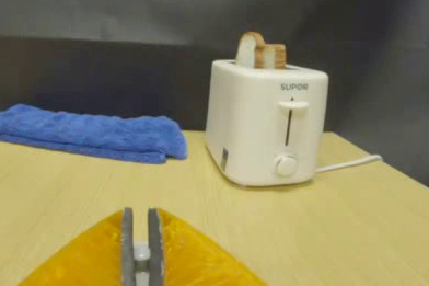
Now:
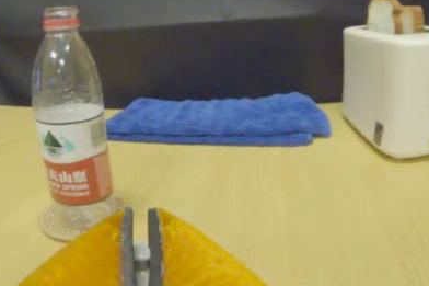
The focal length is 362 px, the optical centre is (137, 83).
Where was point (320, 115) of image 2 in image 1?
[179, 138]
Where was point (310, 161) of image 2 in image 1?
[157, 178]
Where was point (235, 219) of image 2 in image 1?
[57, 217]
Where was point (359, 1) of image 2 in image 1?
[232, 37]
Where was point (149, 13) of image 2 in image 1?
[37, 25]
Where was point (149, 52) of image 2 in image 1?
[31, 61]
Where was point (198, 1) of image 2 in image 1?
[83, 19]
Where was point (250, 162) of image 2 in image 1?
[93, 171]
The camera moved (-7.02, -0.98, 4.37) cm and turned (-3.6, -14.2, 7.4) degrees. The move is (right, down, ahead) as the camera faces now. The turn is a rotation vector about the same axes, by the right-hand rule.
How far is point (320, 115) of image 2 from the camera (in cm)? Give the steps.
Same point in image 1: (179, 138)
Lens distortion: too large to triangulate
Estimated depth ≈ 52.5 cm
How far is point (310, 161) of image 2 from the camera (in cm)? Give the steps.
Same point in image 1: (157, 178)
Lens distortion: too large to triangulate
Estimated depth ≈ 41.6 cm
